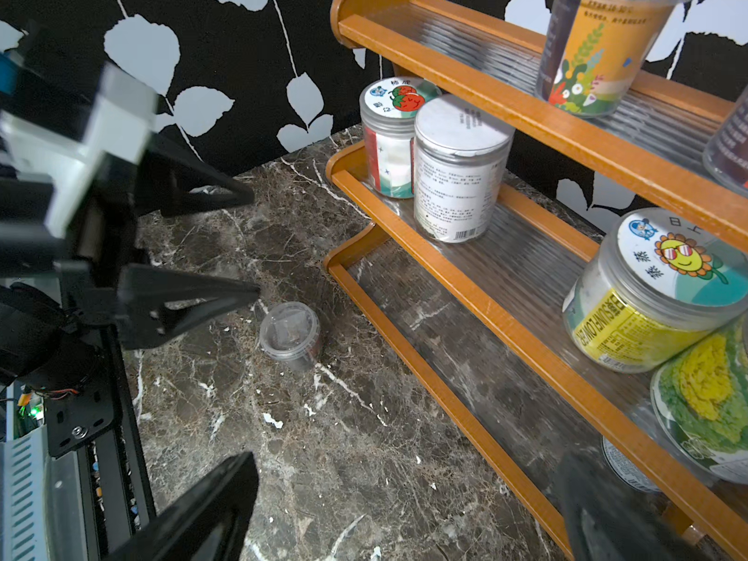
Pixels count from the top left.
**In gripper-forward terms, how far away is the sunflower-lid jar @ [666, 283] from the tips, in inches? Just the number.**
4.3

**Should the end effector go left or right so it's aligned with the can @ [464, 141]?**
right

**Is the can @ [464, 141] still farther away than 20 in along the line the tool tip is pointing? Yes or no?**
No

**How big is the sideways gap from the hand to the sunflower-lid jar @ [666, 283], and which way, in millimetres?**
right: 157

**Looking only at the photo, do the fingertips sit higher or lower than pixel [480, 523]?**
Higher

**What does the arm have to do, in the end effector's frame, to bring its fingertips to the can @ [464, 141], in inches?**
right: 1.8, up: 2.9, forward: 8.2

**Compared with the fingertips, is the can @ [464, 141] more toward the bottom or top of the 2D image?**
Top

